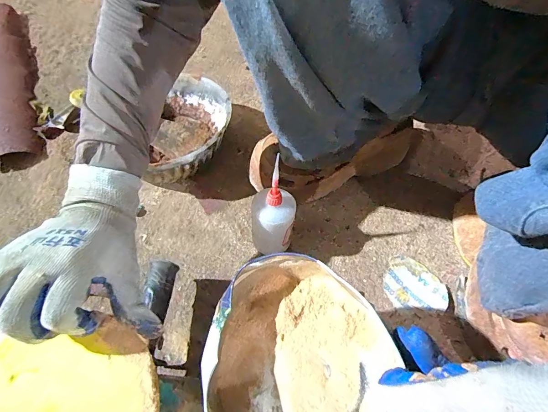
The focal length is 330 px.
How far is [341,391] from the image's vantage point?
26.0 cm

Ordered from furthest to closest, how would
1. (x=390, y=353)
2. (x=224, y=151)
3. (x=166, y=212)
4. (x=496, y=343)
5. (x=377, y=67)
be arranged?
(x=224, y=151), (x=166, y=212), (x=496, y=343), (x=390, y=353), (x=377, y=67)

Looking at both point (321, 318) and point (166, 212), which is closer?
point (321, 318)

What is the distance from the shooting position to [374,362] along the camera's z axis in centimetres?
26.5

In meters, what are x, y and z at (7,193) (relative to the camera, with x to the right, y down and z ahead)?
(-0.401, -0.019, 0.493)

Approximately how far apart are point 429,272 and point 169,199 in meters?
0.381

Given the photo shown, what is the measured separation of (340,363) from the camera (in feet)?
0.890

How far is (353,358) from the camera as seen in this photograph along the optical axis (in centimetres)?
27.1

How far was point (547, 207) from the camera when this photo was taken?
186 millimetres

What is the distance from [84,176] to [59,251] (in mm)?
81

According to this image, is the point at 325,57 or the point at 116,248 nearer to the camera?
the point at 325,57

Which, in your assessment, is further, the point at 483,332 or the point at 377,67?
the point at 483,332

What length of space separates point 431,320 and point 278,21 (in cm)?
37.9

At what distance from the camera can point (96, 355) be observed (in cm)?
25.9

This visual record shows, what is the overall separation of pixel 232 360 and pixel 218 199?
0.842 feet

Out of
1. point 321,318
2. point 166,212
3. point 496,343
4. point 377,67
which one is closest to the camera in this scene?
point 377,67

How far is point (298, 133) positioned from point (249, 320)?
0.627ft

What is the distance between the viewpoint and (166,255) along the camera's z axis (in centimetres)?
44.4

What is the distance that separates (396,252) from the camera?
0.450 metres

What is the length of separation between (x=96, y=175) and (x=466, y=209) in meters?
0.454

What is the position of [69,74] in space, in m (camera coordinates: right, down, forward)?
(-0.409, -0.263, 0.656)

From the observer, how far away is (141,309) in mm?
273

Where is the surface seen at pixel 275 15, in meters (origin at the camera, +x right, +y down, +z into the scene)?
(0.001, -0.112, 0.193)
